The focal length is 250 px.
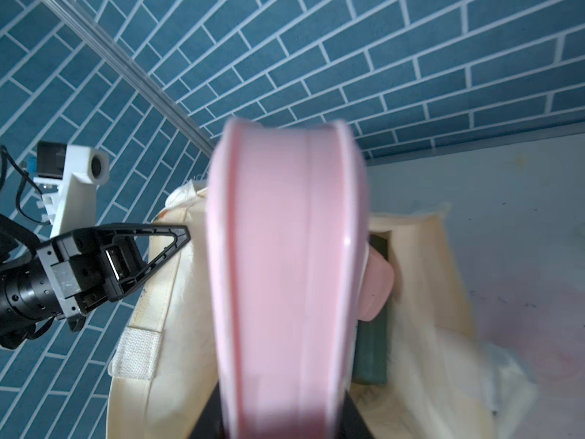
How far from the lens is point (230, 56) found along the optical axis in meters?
0.481

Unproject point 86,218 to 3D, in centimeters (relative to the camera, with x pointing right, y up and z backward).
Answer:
(-20.1, 0.1, -22.3)

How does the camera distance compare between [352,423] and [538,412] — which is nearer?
[352,423]

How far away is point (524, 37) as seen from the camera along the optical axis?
13.83 inches

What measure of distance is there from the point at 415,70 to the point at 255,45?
0.275 meters

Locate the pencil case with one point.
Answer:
(283, 266)

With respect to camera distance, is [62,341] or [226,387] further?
[62,341]

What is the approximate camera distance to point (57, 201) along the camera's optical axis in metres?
0.217

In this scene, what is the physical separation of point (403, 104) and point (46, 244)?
541 millimetres

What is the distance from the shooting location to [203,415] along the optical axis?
0.210ft

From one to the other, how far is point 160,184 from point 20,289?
0.473m

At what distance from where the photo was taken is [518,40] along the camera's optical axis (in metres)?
0.357

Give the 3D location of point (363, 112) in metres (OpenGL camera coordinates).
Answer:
(0.138, 0.198, -0.509)

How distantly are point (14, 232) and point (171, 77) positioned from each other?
1.609 feet

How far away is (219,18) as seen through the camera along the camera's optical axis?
424mm

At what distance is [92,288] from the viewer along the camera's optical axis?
20.3 cm

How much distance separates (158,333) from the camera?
0.761ft

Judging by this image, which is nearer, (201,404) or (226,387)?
(226,387)
